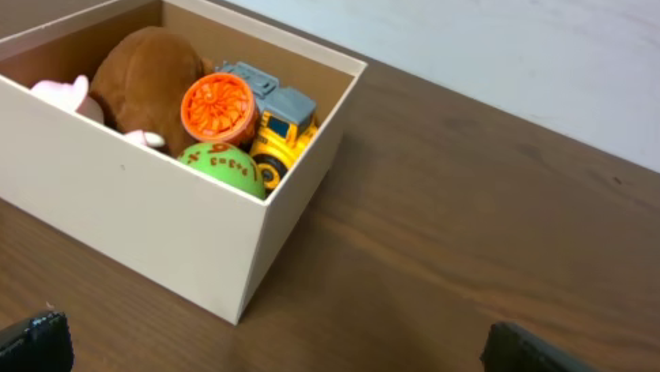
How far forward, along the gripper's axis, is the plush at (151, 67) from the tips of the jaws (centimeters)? It's 23.7 centimetres.
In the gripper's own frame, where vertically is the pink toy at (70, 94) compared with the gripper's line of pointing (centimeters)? You need 1.3 centimetres up.
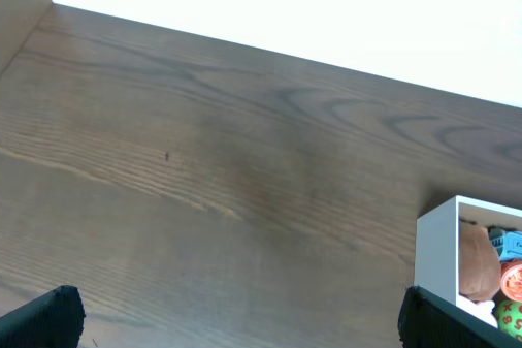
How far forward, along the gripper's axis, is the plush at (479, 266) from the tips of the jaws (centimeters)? It's 25.8 centimetres.
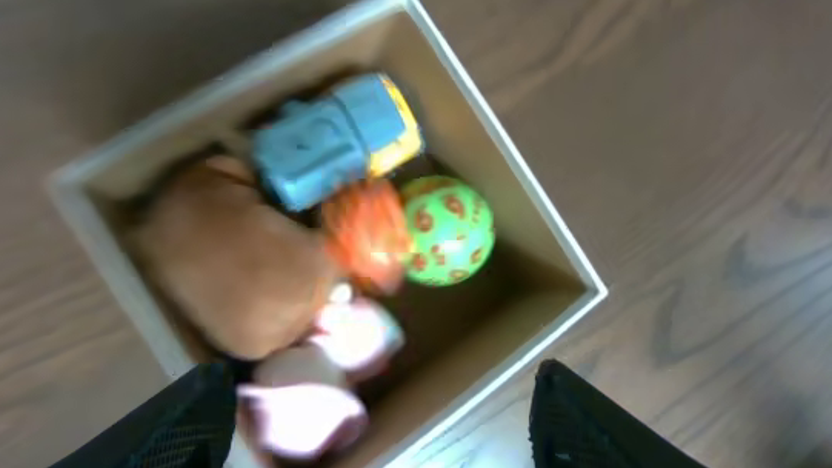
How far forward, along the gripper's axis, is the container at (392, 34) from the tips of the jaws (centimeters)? It's 21.4 centimetres.
